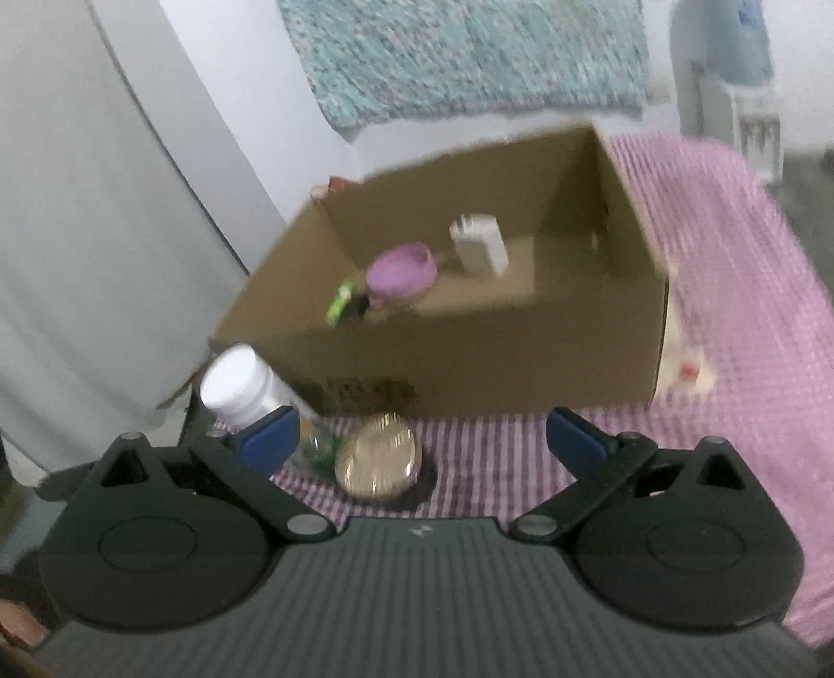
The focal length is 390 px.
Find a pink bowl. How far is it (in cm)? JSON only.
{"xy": [399, 271], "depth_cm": 36.5}
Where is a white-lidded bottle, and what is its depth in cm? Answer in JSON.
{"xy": [237, 386], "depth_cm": 20.0}
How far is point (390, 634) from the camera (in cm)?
3.8
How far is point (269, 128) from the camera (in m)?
1.048
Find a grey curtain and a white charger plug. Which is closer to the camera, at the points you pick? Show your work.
Grey curtain: pixel (94, 235), depth ≈ 82.1 cm
White charger plug: pixel (480, 245), depth ≈ 33.6 cm
Depths: 33.6 < 82.1
Closer: white charger plug
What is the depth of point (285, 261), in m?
0.326
